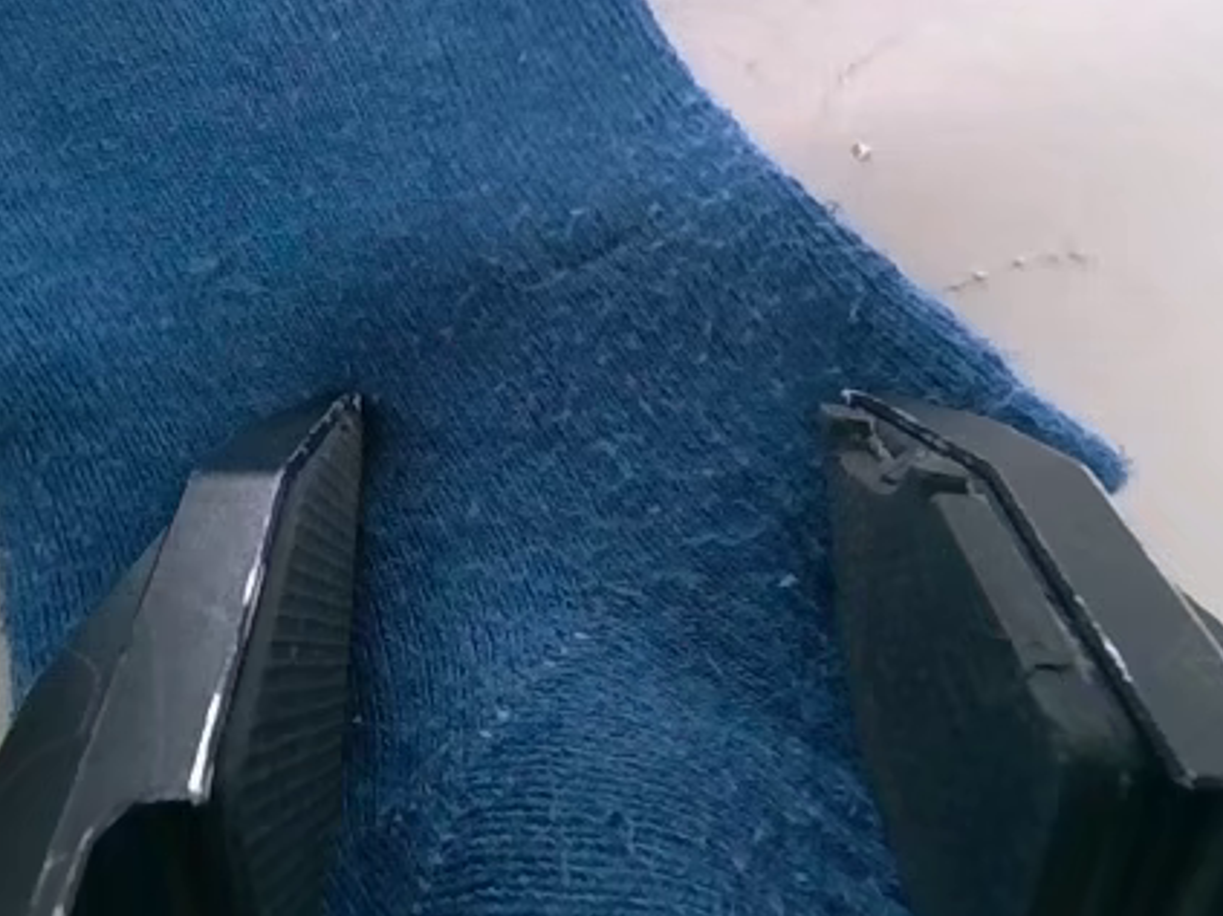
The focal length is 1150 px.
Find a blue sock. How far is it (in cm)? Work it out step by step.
Pixel: (235, 73)
Opposite edges: (8, 631), (666, 44)
Span in pixels = sqrt((666 - 8)^2 + (631 - 44)^2) = 882 px
Real span: about 7.9 cm
Distance = focal length * real span / span in pixels = 1150 * 7.9 / 882 = 10.3 cm
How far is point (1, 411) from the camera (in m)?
0.095
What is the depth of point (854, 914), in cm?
8.2
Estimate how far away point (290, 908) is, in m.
0.069
